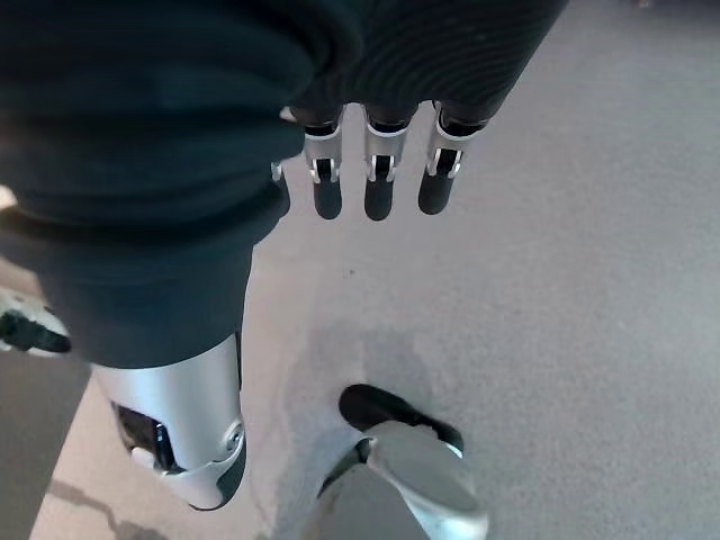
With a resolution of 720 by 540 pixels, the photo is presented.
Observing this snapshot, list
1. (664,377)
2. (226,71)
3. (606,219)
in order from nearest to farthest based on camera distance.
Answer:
(226,71)
(664,377)
(606,219)

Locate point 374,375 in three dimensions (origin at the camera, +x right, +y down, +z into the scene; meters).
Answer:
(0.049, 0.139, 0.557)

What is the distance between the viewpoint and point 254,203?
0.237 ft

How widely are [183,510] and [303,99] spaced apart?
66.0 centimetres

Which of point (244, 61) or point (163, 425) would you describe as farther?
point (163, 425)

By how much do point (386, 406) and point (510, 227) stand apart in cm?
35.3

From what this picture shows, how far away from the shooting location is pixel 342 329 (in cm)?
58.3

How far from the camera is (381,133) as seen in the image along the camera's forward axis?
15.7 cm

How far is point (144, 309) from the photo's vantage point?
0.074 meters

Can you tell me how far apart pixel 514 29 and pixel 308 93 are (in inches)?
1.97

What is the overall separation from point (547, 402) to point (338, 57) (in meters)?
0.576

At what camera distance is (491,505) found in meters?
0.488

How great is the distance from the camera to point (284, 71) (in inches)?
2.40

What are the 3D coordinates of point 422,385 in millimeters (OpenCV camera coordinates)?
(121, 151, 543)

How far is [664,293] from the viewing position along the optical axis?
0.533 m

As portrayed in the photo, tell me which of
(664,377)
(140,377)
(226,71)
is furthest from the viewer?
(664,377)

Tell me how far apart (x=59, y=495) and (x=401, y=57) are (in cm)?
82.0

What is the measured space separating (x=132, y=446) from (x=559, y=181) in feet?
2.261

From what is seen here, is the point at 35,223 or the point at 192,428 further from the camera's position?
the point at 192,428

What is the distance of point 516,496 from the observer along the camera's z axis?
0.488 m

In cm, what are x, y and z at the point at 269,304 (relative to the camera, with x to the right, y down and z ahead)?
(-12.7, 3.0, 61.2)

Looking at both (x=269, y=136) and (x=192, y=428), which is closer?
(x=269, y=136)

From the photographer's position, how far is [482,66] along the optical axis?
0.274 feet
